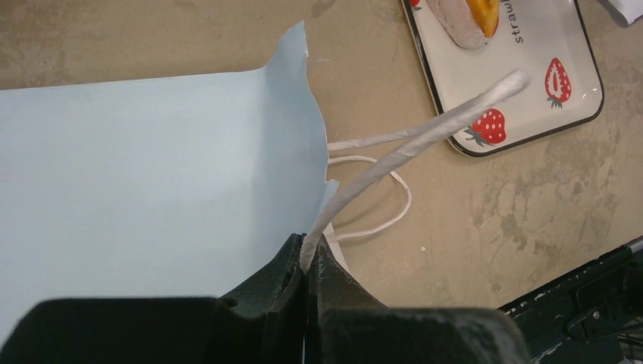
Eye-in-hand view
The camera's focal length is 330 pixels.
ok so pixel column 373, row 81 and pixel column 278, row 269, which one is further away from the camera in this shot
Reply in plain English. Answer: Of pixel column 373, row 81 and pixel column 278, row 269, the more distant from the viewpoint is pixel column 373, row 81.
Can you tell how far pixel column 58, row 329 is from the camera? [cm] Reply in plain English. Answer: In this image, the depth of pixel column 58, row 329 is roughly 3.1 cm.
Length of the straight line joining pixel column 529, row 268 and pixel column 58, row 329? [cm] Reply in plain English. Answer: A string stretched from pixel column 529, row 268 to pixel column 58, row 329 would measure 46.2 cm.
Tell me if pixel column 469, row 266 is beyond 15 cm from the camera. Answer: Yes
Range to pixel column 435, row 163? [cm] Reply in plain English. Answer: The estimated depth of pixel column 435, row 163 from the camera is 36.4 cm.
